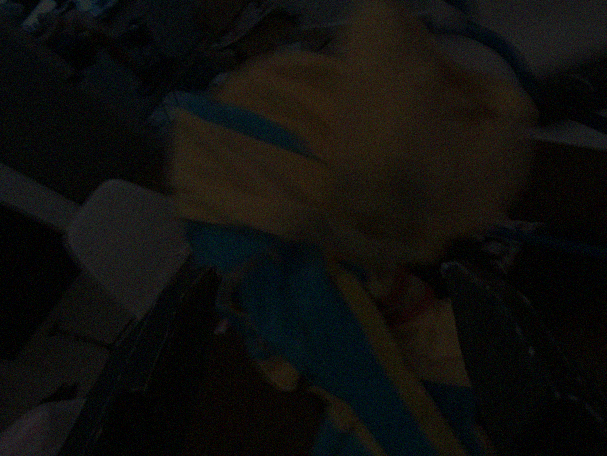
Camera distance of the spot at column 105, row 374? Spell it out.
seven centimetres

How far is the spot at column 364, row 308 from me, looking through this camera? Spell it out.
twenty-two centimetres

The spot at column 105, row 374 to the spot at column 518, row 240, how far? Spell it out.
thirty-five centimetres

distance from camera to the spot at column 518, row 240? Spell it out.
thirty-four centimetres

